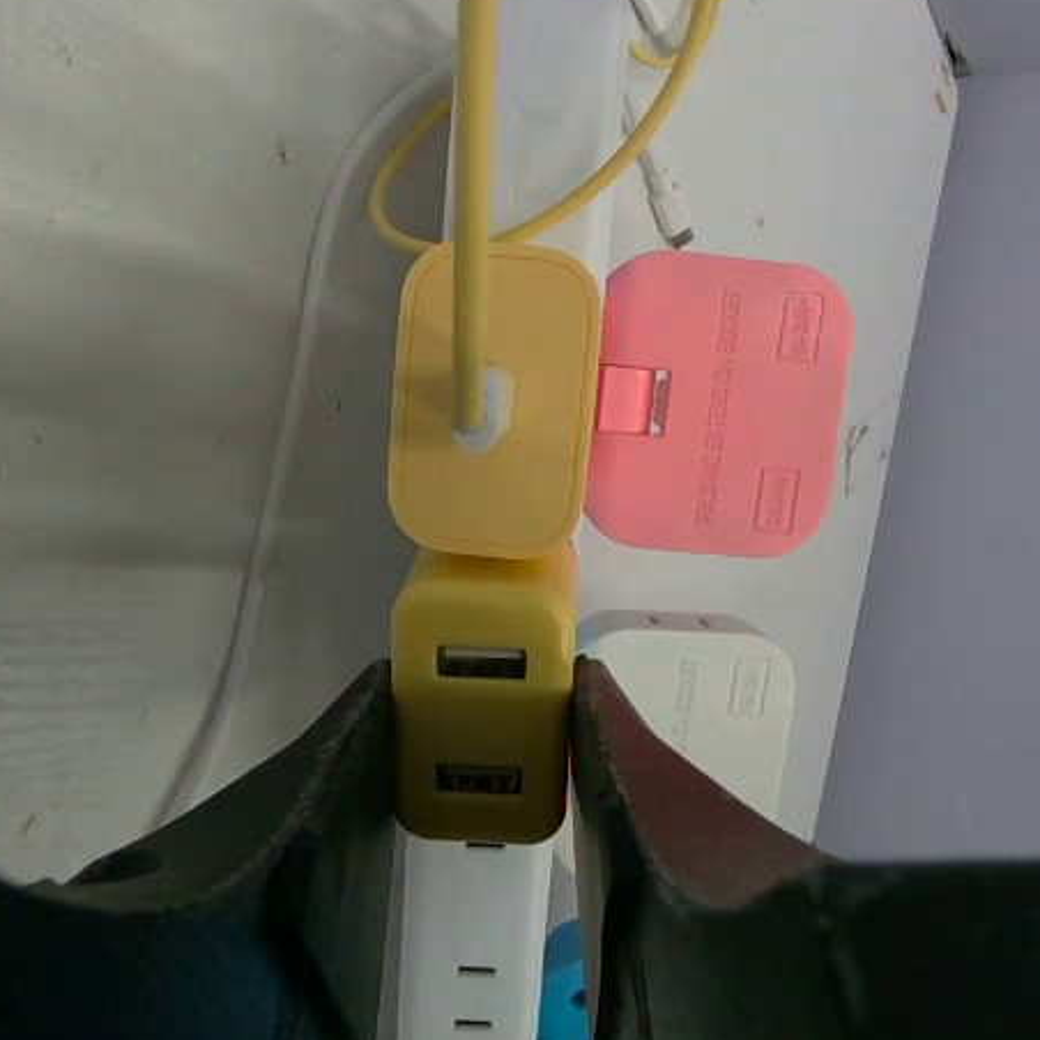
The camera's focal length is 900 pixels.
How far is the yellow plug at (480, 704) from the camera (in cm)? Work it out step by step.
True span ≈ 4.1 cm
Opposite edges: (476, 839), (485, 559)
Apparent span = √((485 - 476)² + (839 - 559)²) = 280 px
Depth = focal length × true span / apparent span = 900 × 4.1 / 280 = 13.2 cm
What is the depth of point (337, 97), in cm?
18.9
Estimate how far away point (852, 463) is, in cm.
54.7
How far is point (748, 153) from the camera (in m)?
0.354
